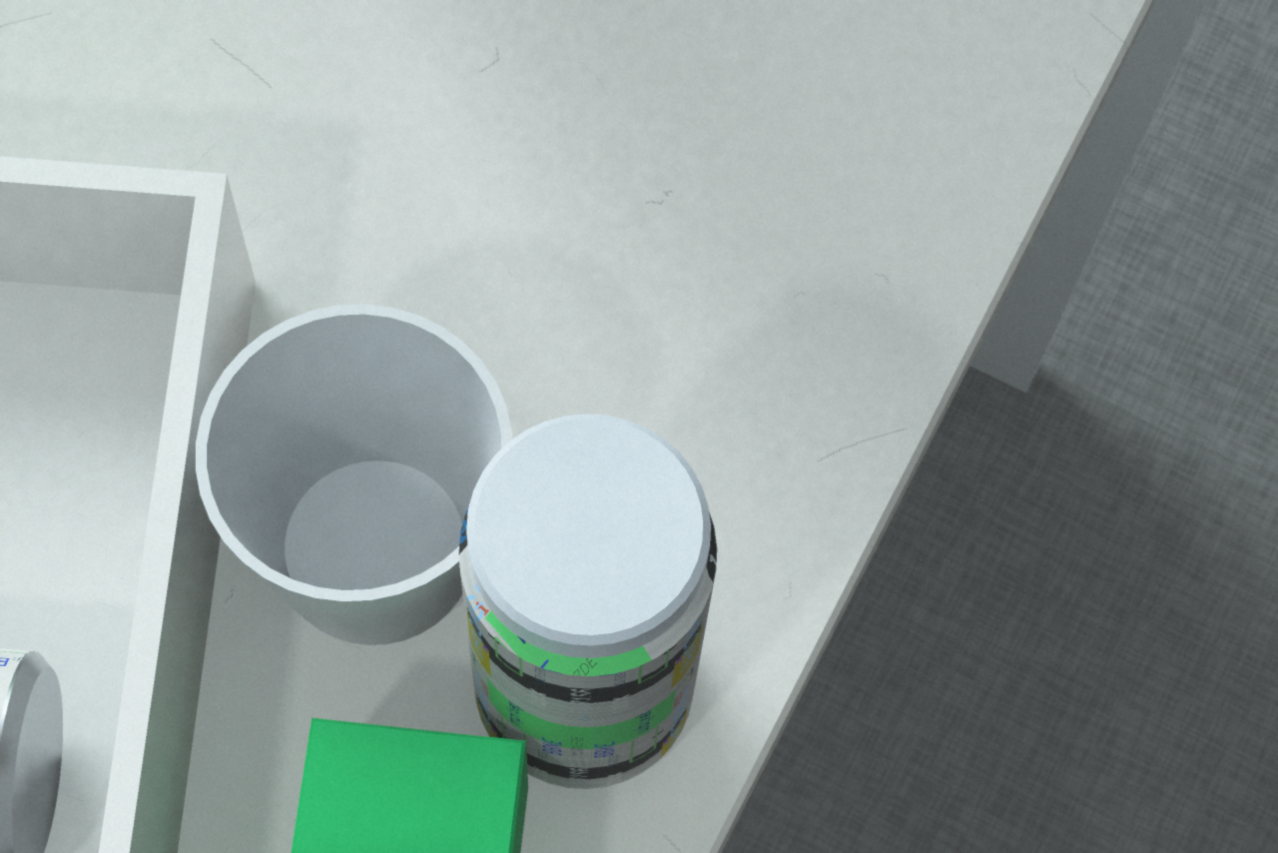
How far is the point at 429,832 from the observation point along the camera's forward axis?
0.691 meters

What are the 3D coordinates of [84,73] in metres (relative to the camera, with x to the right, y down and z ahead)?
(-0.178, -0.113, 0.834)

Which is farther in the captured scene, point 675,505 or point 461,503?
point 461,503

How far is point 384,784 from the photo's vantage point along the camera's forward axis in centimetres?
69.6

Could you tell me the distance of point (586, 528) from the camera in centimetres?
62.8

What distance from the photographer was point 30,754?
27.75 inches

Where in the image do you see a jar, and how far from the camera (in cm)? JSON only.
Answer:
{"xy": [587, 596], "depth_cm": 62.2}

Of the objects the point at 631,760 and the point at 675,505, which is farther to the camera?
the point at 631,760

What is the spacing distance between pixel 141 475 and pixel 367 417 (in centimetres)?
7.5

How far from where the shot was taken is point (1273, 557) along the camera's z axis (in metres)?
1.525

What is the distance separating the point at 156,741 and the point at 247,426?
3.61 inches

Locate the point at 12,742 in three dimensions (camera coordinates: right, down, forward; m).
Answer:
(-0.166, 0.084, 0.689)

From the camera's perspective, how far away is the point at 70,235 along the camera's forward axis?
30.25 inches

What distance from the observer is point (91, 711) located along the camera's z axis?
75.7 cm

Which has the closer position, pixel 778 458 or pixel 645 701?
pixel 645 701

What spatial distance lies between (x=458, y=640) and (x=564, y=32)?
0.207 metres

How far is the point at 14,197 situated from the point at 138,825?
189mm

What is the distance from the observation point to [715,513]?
30.99 inches
